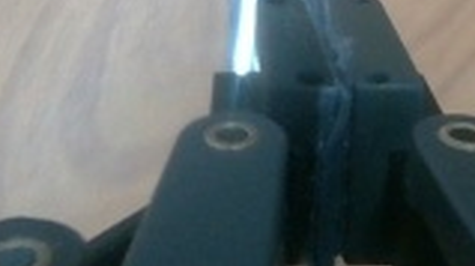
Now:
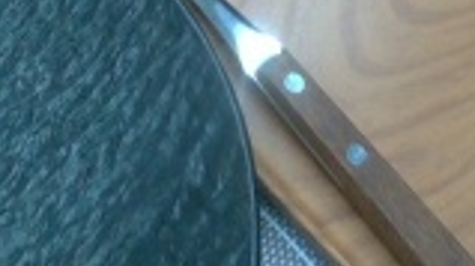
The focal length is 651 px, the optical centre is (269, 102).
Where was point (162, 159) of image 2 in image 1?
out of view
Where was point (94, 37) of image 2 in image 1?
out of view
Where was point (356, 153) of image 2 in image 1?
out of view
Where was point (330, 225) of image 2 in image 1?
out of view
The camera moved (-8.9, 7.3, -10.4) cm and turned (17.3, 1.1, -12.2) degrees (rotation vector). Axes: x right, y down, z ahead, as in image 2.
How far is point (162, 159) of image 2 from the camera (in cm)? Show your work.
In image 1: out of view, so can't triangulate
Depth by eye ≈ 16.4 cm
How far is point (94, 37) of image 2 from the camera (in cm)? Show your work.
In image 1: out of view, so can't triangulate
Depth by eye ≈ 17.5 cm
